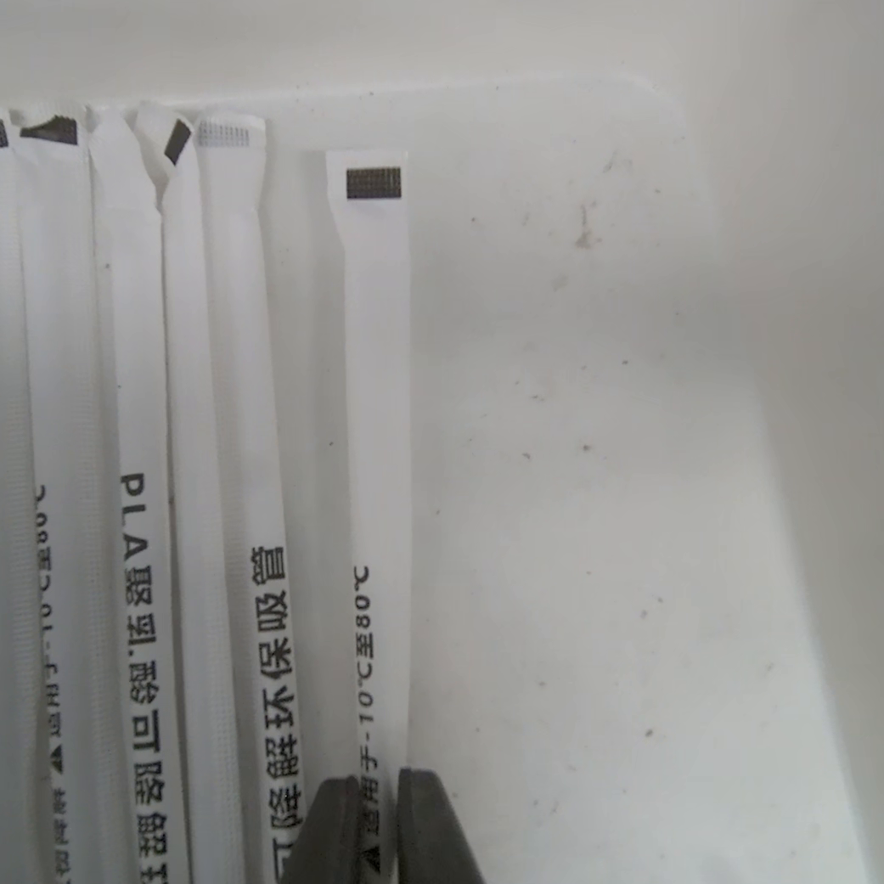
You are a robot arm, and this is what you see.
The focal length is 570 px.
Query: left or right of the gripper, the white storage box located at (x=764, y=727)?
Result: Right
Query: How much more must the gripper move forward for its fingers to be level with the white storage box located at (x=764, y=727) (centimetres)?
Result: About 1.5 cm
